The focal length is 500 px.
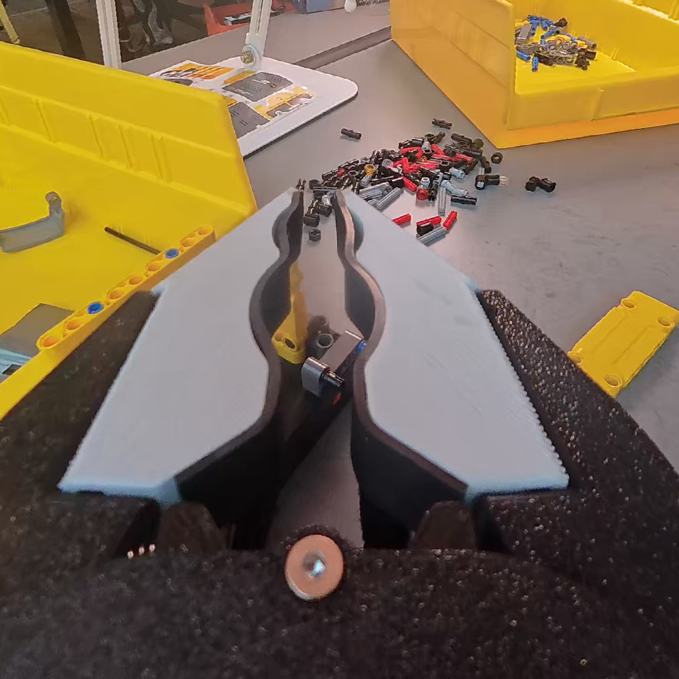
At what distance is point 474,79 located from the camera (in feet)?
1.148

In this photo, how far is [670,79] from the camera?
0.318 metres

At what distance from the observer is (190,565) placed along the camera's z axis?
0.187ft

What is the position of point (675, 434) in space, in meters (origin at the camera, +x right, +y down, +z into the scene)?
(0.132, 0.033, 0.213)

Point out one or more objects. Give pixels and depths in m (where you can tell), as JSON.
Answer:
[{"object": "yellow beam", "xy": [292, 323]}, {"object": "yellow bin", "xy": [92, 128], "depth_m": 0.251}, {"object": "yellow plate", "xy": [628, 339], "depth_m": 0.232}]

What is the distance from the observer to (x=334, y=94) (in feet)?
1.371

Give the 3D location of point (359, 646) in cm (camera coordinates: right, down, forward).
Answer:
(0.2, 2.7, 5.3)

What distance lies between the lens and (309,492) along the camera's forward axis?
202 millimetres

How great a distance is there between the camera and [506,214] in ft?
1.006

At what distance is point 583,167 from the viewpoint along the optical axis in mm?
338

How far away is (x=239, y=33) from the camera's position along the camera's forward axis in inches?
21.57
